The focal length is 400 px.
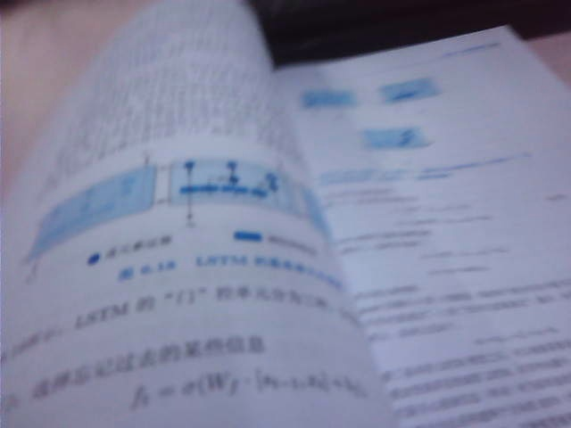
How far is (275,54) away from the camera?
0.26 m

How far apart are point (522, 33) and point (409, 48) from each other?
3.19 inches

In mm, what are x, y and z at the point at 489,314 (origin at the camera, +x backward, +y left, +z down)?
(-156, -75, 38)

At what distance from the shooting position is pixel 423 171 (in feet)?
0.67

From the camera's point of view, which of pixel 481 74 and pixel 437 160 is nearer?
pixel 437 160

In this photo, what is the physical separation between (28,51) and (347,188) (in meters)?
0.32

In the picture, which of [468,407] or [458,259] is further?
[458,259]

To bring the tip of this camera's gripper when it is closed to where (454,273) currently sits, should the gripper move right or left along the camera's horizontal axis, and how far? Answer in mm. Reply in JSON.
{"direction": "right", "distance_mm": 76}

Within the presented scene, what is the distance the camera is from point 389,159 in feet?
0.69

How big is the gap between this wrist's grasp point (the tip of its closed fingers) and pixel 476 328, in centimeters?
9.7

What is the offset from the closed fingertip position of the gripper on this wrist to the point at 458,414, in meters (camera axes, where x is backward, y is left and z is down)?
(-0.039, -0.064, 0.028)

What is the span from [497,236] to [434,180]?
40mm

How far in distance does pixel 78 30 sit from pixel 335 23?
9.40 inches

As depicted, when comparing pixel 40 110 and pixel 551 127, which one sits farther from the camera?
pixel 40 110

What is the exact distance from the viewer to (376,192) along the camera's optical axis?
0.648 ft

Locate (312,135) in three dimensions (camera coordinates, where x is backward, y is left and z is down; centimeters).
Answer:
(-22.5, -1.1, -4.4)

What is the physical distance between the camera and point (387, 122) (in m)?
0.23

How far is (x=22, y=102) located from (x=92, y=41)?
0.273ft

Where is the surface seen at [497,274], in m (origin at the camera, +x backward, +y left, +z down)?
(-0.166, -0.083, 0.024)

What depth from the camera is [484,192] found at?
0.638ft

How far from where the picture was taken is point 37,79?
1.038ft

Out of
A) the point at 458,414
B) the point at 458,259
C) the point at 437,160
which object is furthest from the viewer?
the point at 437,160

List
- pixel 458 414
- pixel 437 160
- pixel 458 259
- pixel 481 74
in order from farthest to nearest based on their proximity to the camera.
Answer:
pixel 481 74 → pixel 437 160 → pixel 458 259 → pixel 458 414

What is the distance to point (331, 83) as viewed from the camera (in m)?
0.26

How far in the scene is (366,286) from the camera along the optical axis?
16.5 cm

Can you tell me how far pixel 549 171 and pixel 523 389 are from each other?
0.11m

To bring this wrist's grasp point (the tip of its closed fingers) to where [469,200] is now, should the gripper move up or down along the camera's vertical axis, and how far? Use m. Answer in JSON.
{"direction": "up", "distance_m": 0.045}
